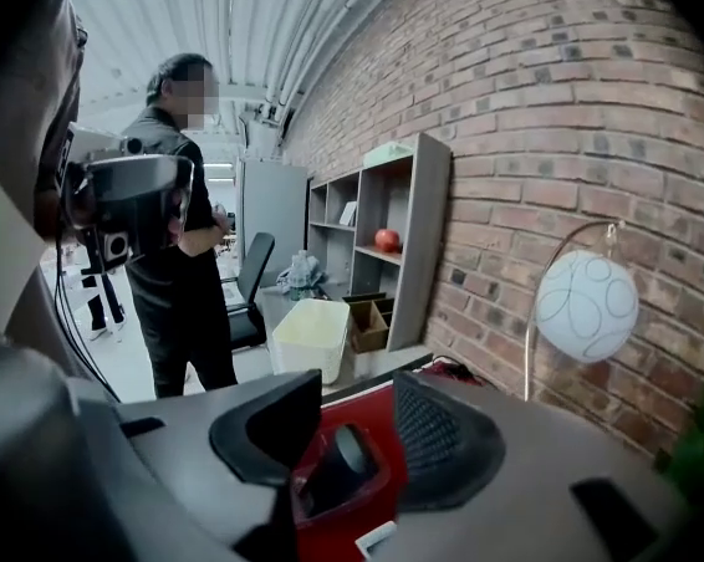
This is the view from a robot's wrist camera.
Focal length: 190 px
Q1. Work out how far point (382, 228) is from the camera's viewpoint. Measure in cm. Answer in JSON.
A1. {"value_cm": 69.6}

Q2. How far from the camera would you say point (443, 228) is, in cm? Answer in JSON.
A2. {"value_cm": 49.2}

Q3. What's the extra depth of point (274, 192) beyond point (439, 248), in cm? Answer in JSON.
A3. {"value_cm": 82.0}

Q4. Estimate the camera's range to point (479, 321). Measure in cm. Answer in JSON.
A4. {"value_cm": 42.1}

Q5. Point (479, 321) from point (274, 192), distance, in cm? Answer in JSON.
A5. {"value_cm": 153.1}

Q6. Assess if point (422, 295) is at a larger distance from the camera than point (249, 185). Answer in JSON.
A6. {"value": false}

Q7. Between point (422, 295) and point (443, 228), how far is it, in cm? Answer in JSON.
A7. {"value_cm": 20.5}

